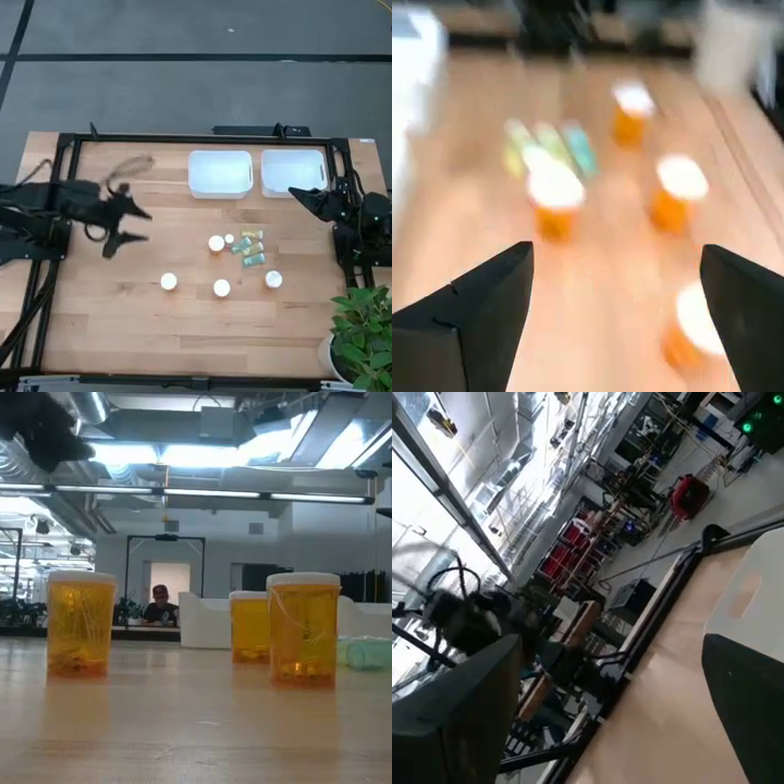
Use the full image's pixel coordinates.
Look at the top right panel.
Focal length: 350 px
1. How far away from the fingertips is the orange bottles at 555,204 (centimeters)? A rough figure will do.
Distance is 22 cm.
